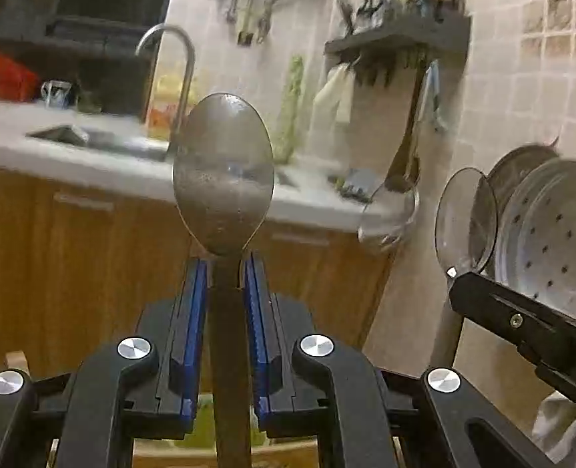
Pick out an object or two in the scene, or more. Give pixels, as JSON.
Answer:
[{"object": "grey metal spoon", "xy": [223, 179]}]

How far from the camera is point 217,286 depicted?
0.12 meters

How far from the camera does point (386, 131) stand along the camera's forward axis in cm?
114.2

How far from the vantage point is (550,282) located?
22.22 inches

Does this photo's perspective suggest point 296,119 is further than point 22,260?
Yes

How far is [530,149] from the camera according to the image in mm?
616

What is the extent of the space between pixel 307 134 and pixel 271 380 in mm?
1313

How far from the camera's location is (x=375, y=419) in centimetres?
6.9

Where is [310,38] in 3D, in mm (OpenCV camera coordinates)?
(95, -693, 1356)

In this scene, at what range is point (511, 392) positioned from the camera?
603 millimetres

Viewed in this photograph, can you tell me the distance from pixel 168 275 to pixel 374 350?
578 mm

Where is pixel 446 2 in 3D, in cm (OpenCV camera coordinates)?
(39.3, -51.5, 79.9)

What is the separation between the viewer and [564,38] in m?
0.54

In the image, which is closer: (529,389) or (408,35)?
(529,389)

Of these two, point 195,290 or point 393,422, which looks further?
point 195,290

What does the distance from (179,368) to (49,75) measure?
1546mm

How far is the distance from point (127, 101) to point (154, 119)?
0.19 m

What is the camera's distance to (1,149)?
2.409 ft
